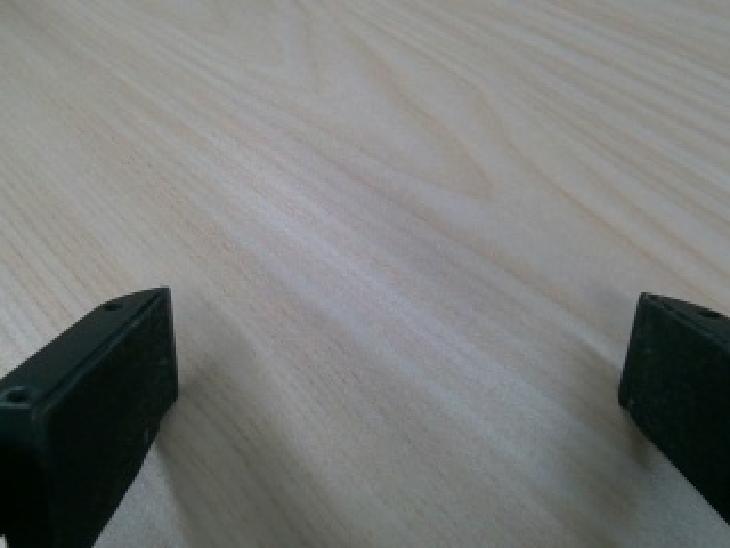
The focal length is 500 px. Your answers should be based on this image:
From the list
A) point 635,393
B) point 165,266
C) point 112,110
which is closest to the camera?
point 635,393

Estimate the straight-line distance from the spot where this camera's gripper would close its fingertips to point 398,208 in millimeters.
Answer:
25

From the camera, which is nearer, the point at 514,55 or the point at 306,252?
the point at 306,252

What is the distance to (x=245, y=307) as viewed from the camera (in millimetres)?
109

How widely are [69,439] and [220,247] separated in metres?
0.07

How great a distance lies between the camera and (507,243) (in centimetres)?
11.9

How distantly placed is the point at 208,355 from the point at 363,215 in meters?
0.05

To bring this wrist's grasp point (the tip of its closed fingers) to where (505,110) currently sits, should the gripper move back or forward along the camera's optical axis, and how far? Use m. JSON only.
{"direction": "forward", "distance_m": 0.026}

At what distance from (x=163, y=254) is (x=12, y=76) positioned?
3.15 inches

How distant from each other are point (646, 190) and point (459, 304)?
0.06 metres

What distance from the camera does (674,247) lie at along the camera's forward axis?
0.393 ft

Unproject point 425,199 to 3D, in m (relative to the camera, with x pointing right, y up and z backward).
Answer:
(0.015, 0.018, -0.124)

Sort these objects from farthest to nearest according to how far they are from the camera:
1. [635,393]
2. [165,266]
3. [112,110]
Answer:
[112,110], [165,266], [635,393]

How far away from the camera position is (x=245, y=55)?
145 mm

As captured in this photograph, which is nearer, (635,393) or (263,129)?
(635,393)

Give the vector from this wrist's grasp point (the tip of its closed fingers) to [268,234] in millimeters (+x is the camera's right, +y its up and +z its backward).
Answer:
(-28, 16, -5)

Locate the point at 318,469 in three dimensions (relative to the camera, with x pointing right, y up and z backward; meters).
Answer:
(-0.009, -0.037, -0.095)

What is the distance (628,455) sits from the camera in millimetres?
98

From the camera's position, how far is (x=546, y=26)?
0.15m

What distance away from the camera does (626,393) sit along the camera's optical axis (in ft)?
0.33

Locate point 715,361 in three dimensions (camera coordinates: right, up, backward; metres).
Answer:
(0.048, -0.012, -0.070)

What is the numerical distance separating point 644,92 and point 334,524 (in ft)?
0.46

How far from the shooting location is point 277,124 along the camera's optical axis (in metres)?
0.13

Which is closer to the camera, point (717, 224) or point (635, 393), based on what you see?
point (635, 393)

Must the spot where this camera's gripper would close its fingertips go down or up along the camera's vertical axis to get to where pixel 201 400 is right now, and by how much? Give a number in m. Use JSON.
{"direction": "down", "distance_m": 0.019}

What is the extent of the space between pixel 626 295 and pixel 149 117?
12.9 cm

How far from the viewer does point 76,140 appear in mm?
129
